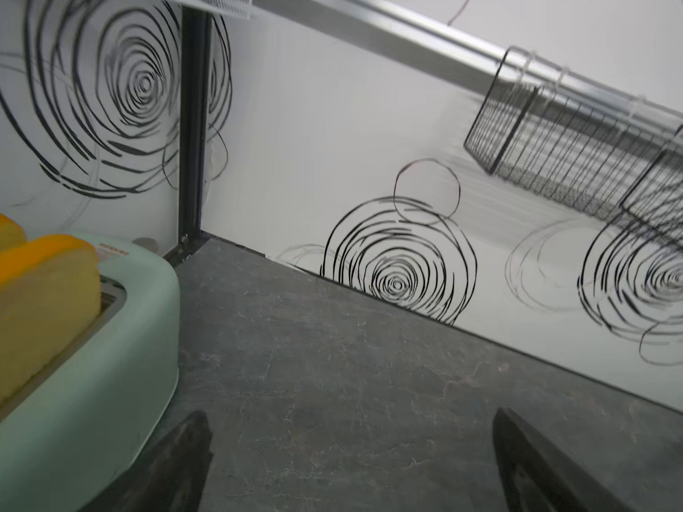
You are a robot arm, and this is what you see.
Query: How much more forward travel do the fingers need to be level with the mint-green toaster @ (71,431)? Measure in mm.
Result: Something like 55 mm.
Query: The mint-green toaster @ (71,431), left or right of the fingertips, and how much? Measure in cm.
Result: That's 17.0 cm left.
